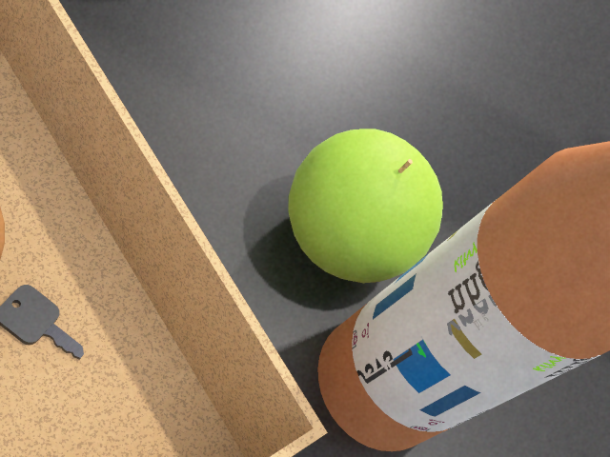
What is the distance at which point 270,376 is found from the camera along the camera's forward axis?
0.394 m

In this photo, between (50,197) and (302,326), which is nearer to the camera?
(50,197)

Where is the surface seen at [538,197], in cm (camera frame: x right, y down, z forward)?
(8.6, -1.1, 33.4)

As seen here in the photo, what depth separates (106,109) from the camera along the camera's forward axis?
1.374ft

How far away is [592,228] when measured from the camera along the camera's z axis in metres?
0.317

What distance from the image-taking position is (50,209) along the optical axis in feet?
1.496

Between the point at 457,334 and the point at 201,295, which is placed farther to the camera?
the point at 201,295

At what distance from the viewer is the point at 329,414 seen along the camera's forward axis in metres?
0.473

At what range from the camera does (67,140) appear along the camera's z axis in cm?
46.3

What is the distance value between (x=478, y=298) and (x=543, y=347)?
0.031 meters

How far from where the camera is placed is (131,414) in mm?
427

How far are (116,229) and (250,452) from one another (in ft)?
0.421

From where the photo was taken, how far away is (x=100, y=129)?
16.94 inches

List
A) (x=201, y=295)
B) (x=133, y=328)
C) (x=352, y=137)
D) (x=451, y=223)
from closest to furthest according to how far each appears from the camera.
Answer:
(x=201, y=295), (x=133, y=328), (x=352, y=137), (x=451, y=223)

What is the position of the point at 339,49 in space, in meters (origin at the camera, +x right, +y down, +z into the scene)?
(0.023, -0.118, 0.596)

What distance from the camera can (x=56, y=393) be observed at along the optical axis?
416 millimetres

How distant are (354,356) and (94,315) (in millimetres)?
128

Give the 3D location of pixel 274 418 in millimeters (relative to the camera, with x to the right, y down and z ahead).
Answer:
(-13, 84, 404)

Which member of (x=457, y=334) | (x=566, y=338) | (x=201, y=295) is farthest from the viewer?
(x=201, y=295)

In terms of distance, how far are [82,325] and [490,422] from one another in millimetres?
234

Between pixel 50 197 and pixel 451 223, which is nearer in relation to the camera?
pixel 50 197

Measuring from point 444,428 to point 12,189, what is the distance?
244 millimetres

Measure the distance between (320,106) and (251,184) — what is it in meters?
0.081
